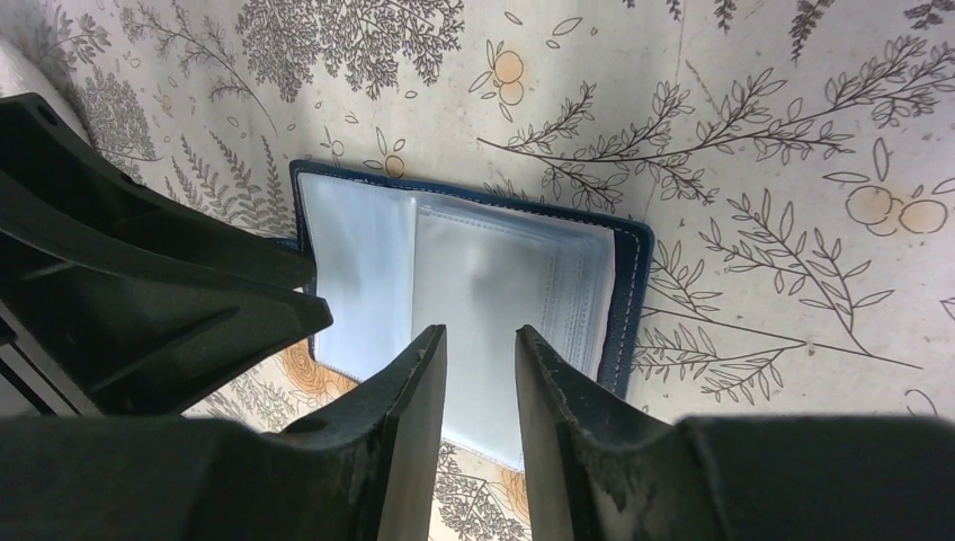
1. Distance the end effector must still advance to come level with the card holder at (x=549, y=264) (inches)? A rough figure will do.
1 in
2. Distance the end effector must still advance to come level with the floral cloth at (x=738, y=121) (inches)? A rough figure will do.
1 in
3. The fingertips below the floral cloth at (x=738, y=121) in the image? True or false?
true
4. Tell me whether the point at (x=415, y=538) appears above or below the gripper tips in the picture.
below
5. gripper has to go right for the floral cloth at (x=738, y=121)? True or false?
true
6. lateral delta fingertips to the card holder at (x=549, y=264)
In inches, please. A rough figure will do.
right 1 in
